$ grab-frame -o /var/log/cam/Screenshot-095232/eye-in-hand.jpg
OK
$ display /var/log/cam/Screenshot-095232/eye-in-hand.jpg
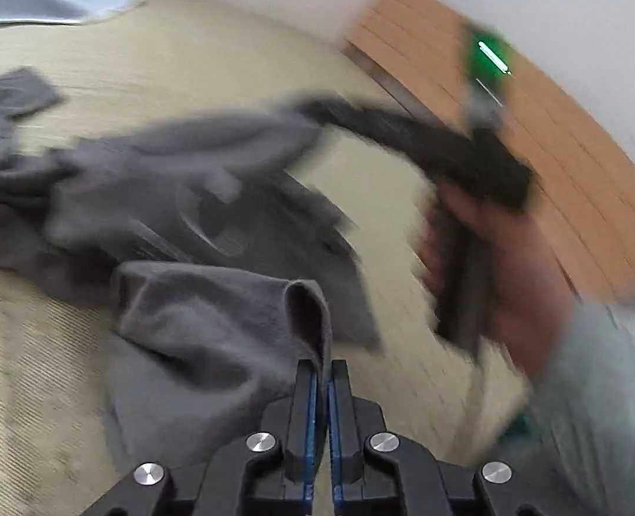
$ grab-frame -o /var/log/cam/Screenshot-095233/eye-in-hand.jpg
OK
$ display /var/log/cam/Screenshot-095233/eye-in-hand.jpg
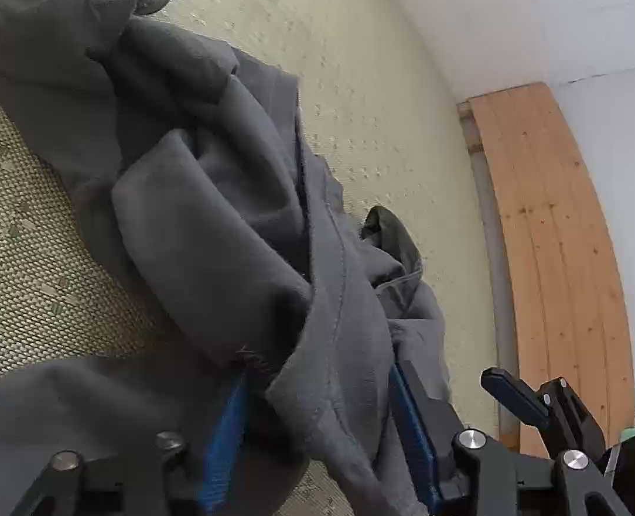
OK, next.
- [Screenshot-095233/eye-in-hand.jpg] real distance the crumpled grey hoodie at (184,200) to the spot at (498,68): 62.4 inches
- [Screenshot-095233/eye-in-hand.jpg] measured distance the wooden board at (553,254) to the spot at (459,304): 25.7 inches
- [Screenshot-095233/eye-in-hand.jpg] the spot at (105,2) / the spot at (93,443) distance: 6.6 inches
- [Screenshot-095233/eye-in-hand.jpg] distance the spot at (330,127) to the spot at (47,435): 13.4 inches
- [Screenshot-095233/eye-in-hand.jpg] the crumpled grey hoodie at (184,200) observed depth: 4.4 inches
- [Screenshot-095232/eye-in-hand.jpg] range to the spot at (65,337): 7.9 inches
